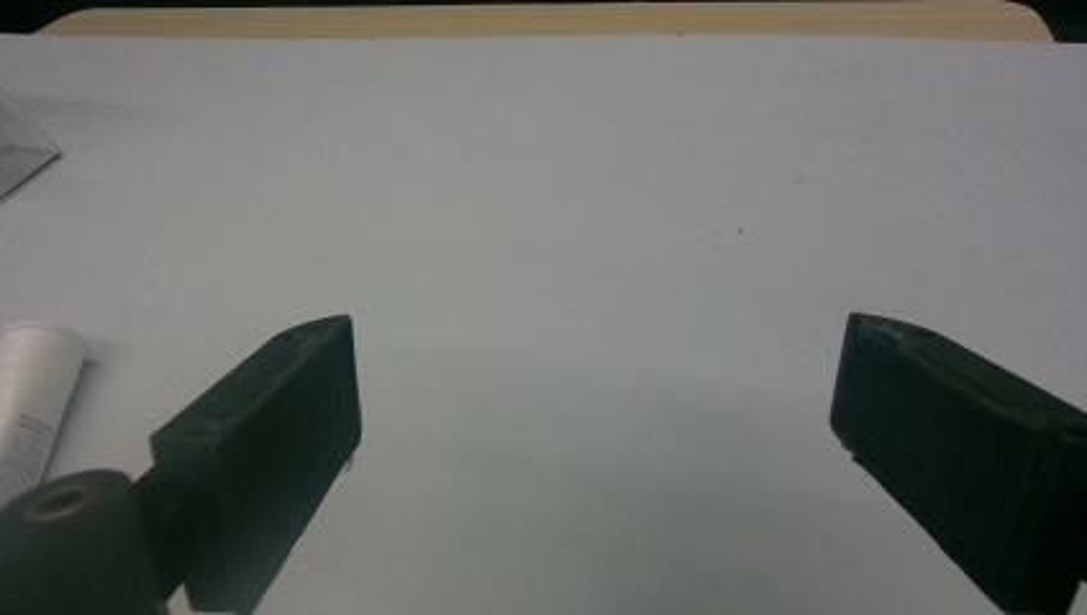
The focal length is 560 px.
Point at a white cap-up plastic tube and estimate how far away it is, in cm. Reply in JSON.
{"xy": [42, 349], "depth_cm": 19.7}
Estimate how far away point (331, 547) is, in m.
0.156
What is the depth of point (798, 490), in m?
0.149
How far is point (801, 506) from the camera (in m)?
0.146
